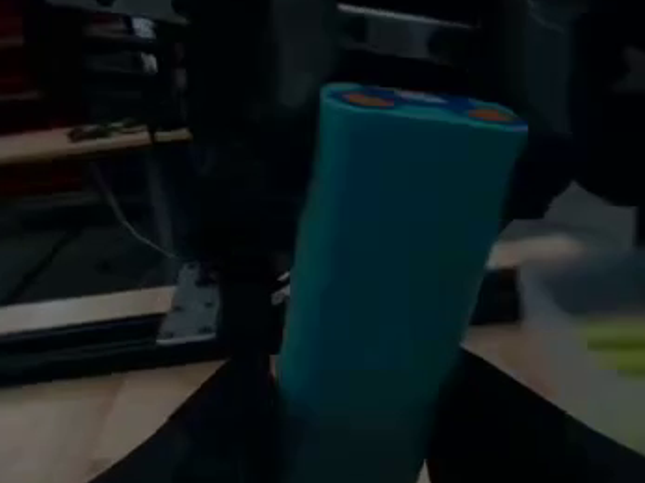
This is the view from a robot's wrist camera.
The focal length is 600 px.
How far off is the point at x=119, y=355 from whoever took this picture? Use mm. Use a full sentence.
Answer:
The z-distance from the camera to the point at x=119, y=355 is 508 millimeters.
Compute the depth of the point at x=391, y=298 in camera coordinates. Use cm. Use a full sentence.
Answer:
The distance from the camera to the point at x=391, y=298 is 8 centimeters.
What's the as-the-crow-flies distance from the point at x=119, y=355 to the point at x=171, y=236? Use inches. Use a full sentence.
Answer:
A straight line from the point at x=119, y=355 to the point at x=171, y=236 would be 95 inches long.
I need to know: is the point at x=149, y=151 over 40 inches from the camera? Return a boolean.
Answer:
true
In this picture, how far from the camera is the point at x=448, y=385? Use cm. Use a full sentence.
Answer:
Looking through the camera, the point at x=448, y=385 is about 9 centimeters away.
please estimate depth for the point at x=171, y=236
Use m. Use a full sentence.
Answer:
In this image, the depth of the point at x=171, y=236 is roughly 2.85 meters.
